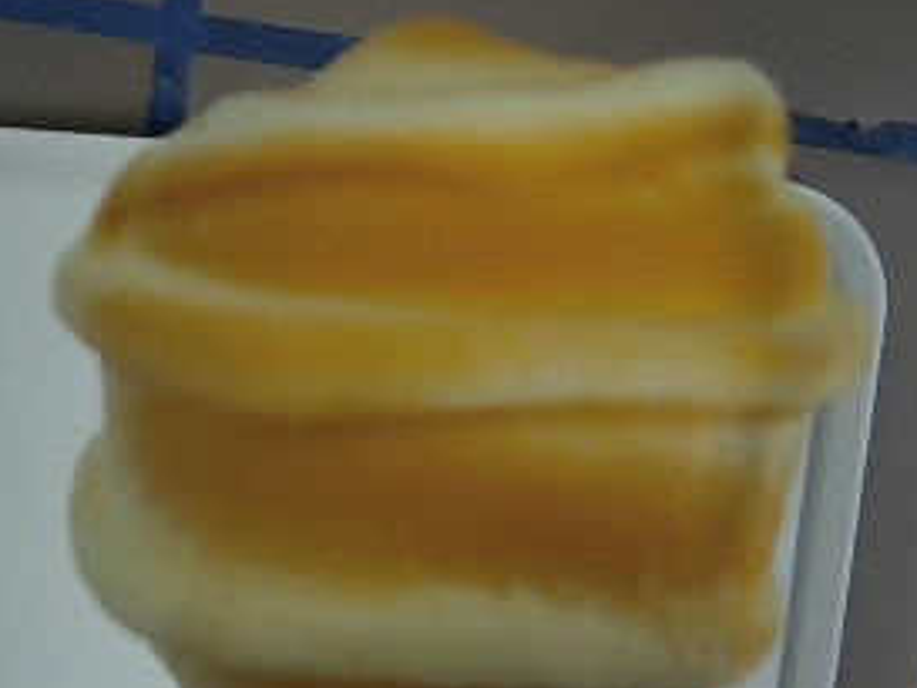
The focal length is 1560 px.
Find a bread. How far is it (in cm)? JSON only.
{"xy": [471, 333], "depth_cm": 11.1}
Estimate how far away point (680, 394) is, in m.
0.11
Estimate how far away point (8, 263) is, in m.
0.41
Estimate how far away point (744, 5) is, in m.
0.41
